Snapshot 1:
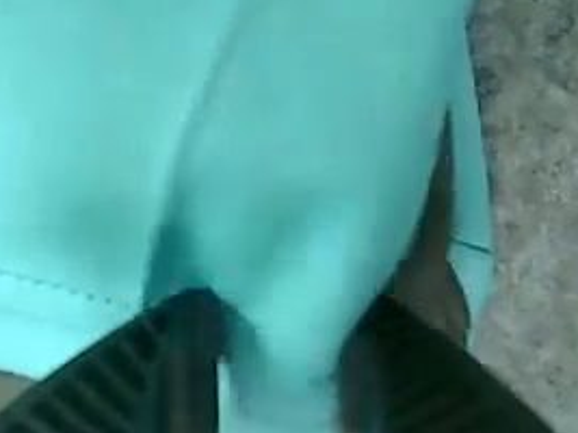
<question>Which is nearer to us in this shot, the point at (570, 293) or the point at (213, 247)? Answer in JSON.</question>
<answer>{"value": "point at (213, 247)"}</answer>
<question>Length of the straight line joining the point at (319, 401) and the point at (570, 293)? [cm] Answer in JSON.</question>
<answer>{"value_cm": 7.0}</answer>
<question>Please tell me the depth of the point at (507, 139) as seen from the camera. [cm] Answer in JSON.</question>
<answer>{"value_cm": 17.0}</answer>
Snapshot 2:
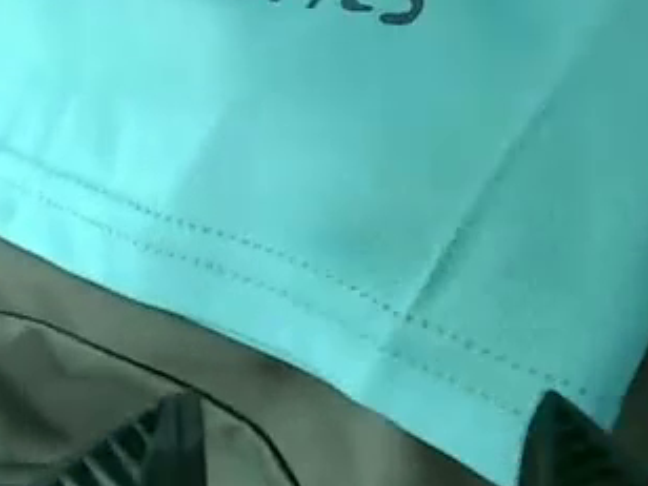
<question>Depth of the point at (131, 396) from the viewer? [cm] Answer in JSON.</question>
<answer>{"value_cm": 17.3}</answer>
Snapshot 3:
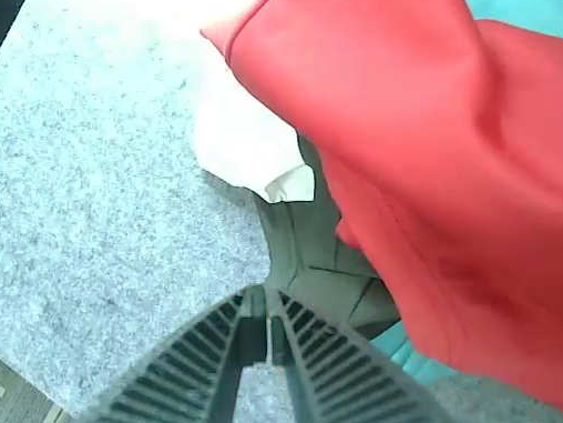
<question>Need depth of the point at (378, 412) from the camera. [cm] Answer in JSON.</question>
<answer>{"value_cm": 8.6}</answer>
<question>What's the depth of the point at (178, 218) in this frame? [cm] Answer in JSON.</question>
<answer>{"value_cm": 29.2}</answer>
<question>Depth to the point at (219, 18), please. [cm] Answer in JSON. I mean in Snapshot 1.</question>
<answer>{"value_cm": 11.3}</answer>
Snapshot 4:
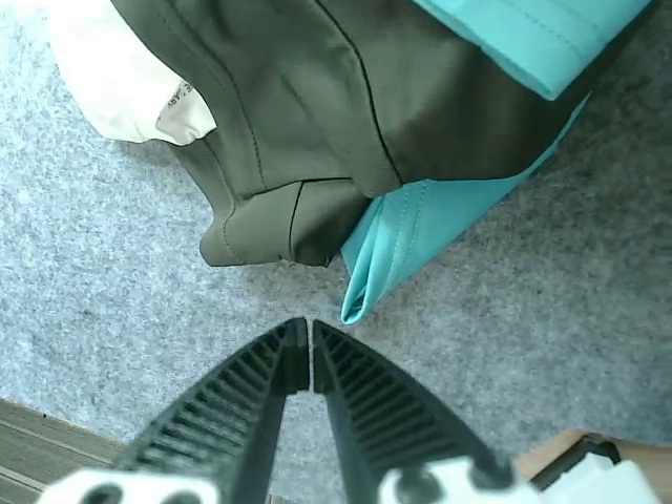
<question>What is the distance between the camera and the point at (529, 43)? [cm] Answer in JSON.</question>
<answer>{"value_cm": 11.2}</answer>
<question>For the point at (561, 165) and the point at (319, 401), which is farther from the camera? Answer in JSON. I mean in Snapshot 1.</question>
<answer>{"value": "point at (561, 165)"}</answer>
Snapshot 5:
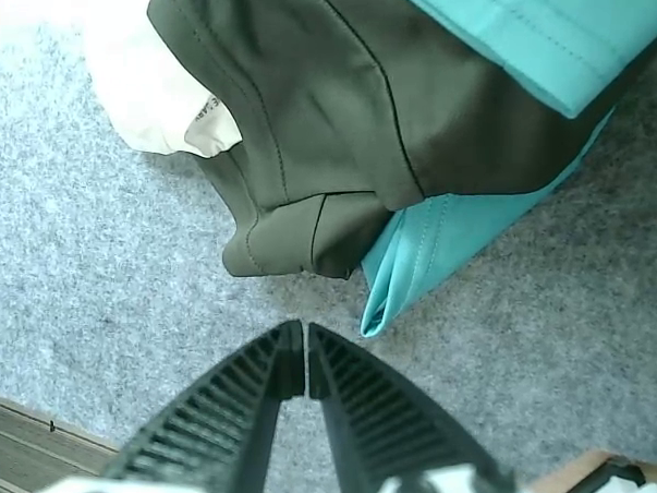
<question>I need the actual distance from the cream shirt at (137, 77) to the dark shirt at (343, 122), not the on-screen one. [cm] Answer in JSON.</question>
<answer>{"value_cm": 8.8}</answer>
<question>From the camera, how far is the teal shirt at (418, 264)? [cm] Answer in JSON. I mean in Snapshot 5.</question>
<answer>{"value_cm": 19.1}</answer>
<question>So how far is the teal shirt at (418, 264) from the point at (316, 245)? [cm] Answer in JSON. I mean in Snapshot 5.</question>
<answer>{"value_cm": 4.0}</answer>
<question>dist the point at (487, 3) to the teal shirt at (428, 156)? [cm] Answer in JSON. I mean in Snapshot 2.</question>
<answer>{"value_cm": 2.7}</answer>
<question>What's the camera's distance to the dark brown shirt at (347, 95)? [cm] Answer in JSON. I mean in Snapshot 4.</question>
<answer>{"value_cm": 15.2}</answer>
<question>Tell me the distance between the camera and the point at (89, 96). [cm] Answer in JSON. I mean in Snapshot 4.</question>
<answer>{"value_cm": 19.3}</answer>
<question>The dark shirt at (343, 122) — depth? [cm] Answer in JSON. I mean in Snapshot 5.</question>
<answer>{"value_cm": 17.0}</answer>
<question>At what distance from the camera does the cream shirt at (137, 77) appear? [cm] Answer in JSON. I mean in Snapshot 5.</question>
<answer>{"value_cm": 19.6}</answer>
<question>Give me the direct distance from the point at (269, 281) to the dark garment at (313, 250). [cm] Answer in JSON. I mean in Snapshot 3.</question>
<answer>{"value_cm": 3.1}</answer>
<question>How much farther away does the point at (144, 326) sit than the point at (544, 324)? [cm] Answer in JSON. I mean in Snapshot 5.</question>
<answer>{"value_cm": 5.7}</answer>
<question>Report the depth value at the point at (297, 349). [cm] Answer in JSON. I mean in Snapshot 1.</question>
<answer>{"value_cm": 12.4}</answer>
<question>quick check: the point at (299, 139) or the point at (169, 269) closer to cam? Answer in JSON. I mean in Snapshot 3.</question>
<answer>{"value": "point at (299, 139)"}</answer>
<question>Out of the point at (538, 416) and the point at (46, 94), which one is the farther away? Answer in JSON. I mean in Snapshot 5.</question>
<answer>{"value": "point at (46, 94)"}</answer>
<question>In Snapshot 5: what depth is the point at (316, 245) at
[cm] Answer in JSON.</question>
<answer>{"value_cm": 18.9}</answer>
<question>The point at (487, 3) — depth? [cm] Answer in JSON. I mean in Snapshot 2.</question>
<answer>{"value_cm": 15.1}</answer>
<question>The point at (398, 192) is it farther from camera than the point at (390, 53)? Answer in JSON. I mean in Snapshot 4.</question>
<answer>{"value": true}</answer>
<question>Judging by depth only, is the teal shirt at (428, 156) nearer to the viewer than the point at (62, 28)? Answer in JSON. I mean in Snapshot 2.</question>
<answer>{"value": true}</answer>
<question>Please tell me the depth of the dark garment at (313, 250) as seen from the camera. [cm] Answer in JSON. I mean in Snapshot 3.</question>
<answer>{"value_cm": 25.3}</answer>
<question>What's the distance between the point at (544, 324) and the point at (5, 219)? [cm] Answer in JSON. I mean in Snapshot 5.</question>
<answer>{"value_cm": 27.7}</answer>
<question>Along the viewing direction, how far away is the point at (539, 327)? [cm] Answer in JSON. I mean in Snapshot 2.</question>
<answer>{"value_cm": 13.2}</answer>
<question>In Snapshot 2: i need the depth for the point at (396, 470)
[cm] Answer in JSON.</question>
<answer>{"value_cm": 14.9}</answer>
